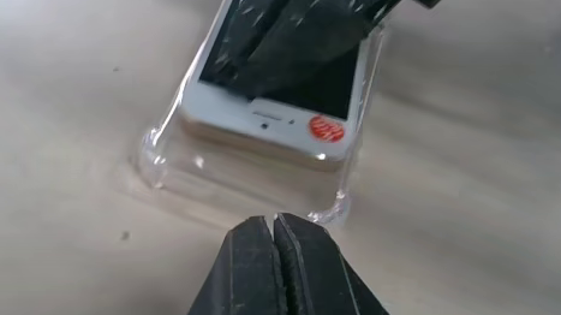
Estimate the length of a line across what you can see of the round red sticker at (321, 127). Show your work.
True size: about 1.1 cm
Edge pixels: (308, 121), (342, 138)
Size in pixels = sqrt((342 - 308)^2 + (138 - 121)^2) = 38 px
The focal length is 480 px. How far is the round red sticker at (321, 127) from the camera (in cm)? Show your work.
Distance from the camera = focal length * true size / size in pixels = 480 * 1.1 / 38 = 13.9 cm
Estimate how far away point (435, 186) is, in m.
0.145
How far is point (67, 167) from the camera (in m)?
0.132
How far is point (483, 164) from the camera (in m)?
0.153
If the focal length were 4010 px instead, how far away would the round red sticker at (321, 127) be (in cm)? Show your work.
Distance from the camera = focal length * true size / size in pixels = 4010 * 1.1 / 38 = 116.1 cm
